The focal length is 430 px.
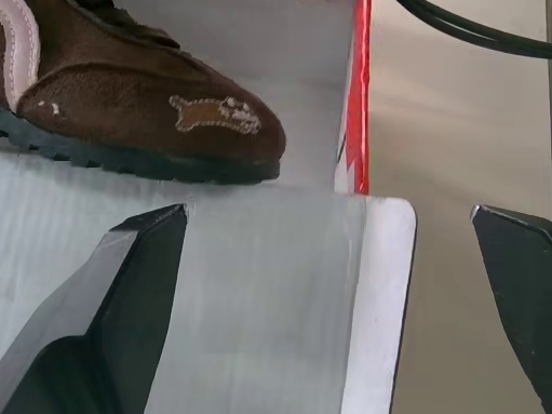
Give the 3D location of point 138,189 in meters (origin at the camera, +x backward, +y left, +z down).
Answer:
(-0.133, 0.042, -0.005)

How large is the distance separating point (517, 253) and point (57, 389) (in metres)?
0.085

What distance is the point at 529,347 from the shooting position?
0.078 m

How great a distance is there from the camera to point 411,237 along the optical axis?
0.343ft

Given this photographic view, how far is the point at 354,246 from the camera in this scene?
12.0 cm

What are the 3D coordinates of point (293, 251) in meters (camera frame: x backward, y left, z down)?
(-0.122, -0.005, 0.013)

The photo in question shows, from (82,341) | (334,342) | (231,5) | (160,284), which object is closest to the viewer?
(82,341)

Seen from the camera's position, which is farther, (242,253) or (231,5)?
(231,5)

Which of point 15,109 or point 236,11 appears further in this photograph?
point 236,11

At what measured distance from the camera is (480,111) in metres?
0.289

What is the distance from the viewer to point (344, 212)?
0.398 feet

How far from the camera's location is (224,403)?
4.78 inches

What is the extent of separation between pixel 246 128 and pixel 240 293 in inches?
1.97

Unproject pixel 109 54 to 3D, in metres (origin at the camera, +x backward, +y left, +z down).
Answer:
(-0.132, 0.051, -0.047)

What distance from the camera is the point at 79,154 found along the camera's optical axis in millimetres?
129

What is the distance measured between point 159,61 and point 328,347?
0.333 ft

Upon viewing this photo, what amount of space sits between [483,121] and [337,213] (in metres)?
0.213

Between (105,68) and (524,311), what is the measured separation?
128 millimetres

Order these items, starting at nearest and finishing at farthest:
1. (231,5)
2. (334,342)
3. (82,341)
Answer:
(82,341) → (334,342) → (231,5)

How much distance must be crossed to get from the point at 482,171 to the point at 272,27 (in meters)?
0.153

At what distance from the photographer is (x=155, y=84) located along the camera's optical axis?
0.131m

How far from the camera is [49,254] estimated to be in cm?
13.0

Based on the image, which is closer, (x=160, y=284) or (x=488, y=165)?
(x=160, y=284)
